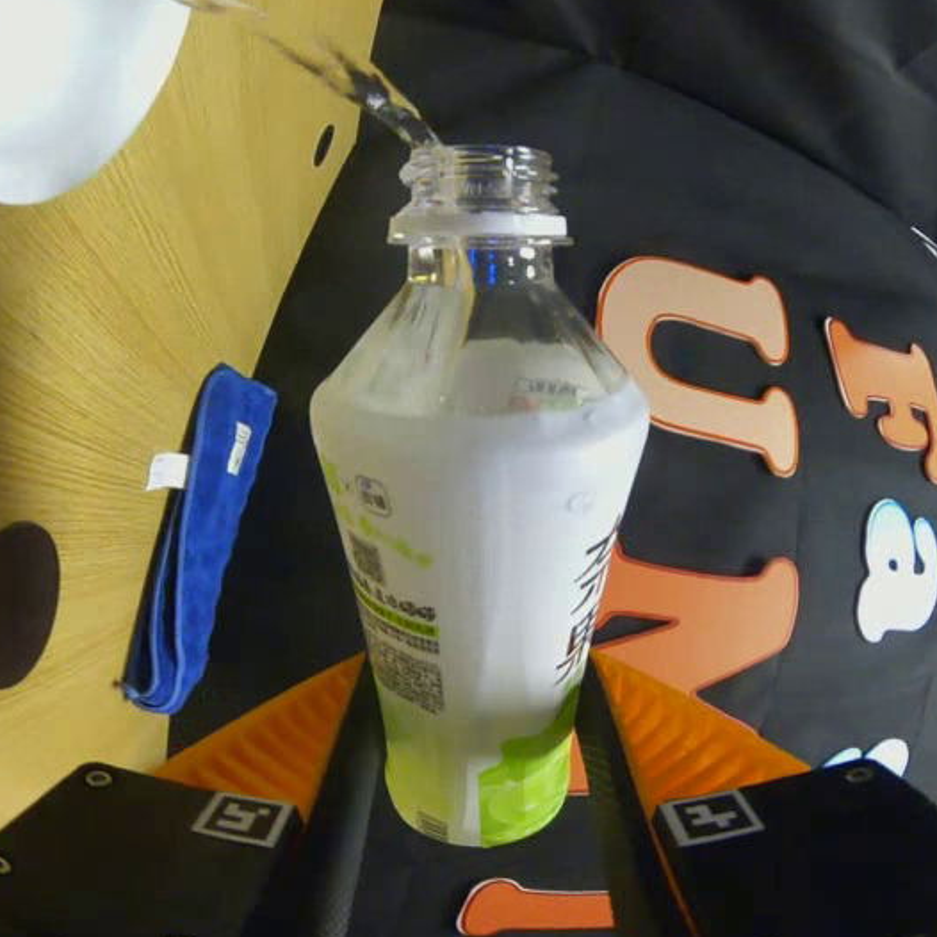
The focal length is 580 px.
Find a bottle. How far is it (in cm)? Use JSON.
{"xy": [480, 412], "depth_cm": 8.1}
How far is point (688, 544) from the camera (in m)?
0.58
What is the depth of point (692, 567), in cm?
57.1
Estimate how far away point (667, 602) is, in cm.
55.2
